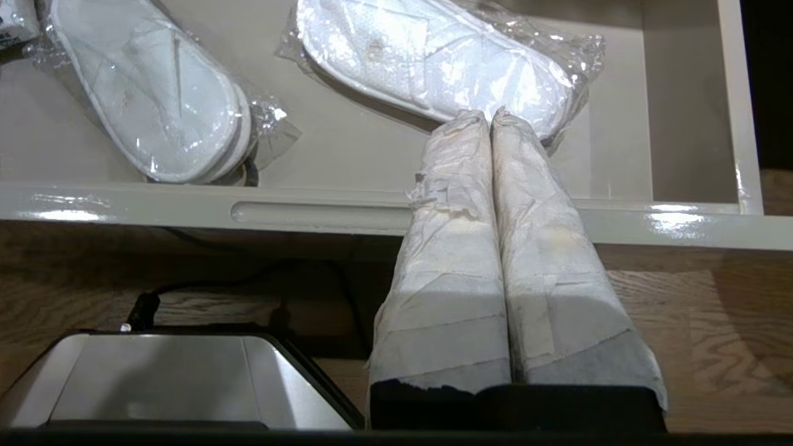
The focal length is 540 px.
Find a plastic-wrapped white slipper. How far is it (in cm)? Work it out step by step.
Position in the image: (403, 46)
Edges: (408, 110), (460, 7)
Apparent span = sqrt((460 - 408)**2 + (110 - 7)**2) = 115 px
Real span ~ 10.8 cm
Distance from the camera = focal length * real span / apparent span = 540 * 10.8 / 115 = 50.7 cm
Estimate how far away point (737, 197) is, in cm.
35.6
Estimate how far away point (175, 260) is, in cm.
86.5
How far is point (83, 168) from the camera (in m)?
0.509
